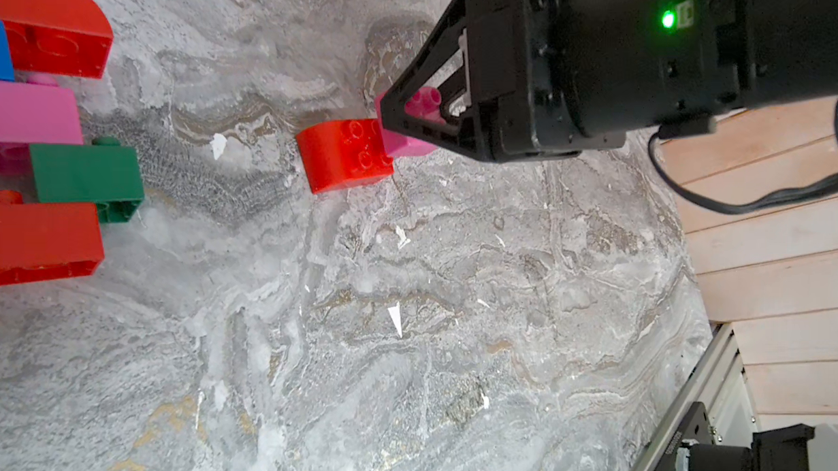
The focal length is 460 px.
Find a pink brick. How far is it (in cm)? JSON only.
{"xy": [10, 115], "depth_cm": 14.9}
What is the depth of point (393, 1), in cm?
32.0
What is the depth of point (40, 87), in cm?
15.5
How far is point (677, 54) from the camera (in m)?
0.149
